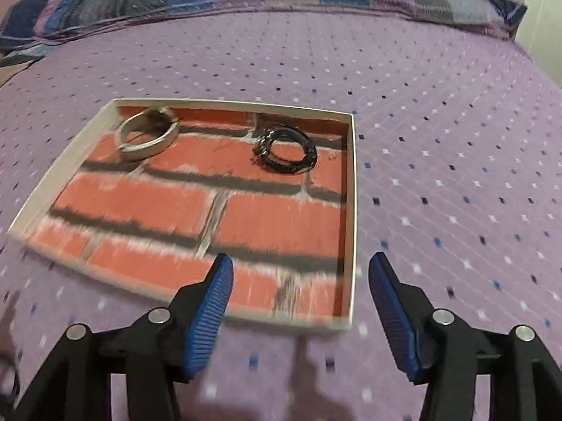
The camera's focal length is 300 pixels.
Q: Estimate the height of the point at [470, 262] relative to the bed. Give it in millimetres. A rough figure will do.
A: about 0 mm
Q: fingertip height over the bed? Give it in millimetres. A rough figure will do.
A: about 94 mm
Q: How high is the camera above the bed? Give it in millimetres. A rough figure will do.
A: about 213 mm
